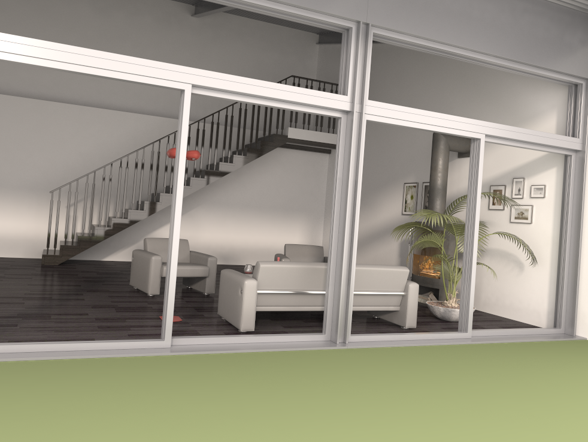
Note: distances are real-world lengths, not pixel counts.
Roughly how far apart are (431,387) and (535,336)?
2.78m

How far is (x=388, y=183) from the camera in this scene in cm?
1017

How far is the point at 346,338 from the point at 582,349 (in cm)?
266

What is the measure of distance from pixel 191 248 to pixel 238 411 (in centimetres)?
830

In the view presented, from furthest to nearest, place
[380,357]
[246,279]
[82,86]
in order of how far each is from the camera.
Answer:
[82,86], [246,279], [380,357]

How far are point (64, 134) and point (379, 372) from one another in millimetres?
8322

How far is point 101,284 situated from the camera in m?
7.56

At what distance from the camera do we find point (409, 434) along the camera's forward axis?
307cm

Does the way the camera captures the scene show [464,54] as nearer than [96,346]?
No

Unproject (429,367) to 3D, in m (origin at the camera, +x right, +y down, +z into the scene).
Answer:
(1.14, 1.23, 4.53)

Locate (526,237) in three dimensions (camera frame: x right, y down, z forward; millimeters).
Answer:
(3116, 223, 7135)

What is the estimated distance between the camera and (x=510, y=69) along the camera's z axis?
5998 millimetres

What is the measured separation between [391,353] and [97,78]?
924cm

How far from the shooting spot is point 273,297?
5421 millimetres

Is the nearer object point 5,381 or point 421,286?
point 5,381

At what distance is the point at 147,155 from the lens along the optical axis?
10823mm

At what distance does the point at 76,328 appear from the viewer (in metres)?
4.91

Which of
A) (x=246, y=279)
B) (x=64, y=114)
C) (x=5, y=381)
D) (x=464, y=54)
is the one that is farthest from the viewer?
(x=64, y=114)

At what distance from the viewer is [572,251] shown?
6.40m

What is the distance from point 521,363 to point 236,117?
9243 millimetres

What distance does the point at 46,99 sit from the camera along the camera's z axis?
430 inches

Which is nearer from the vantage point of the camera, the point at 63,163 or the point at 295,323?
the point at 295,323

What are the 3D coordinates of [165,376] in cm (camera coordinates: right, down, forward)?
(-90, 109, 376)
